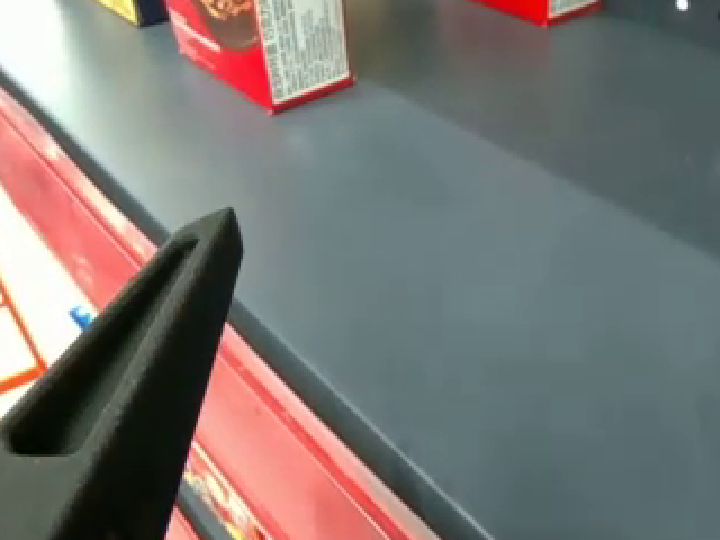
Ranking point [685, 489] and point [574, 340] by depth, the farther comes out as point [574, 340].
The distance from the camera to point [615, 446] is 17.2 cm.
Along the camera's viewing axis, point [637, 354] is 19.0 cm out.
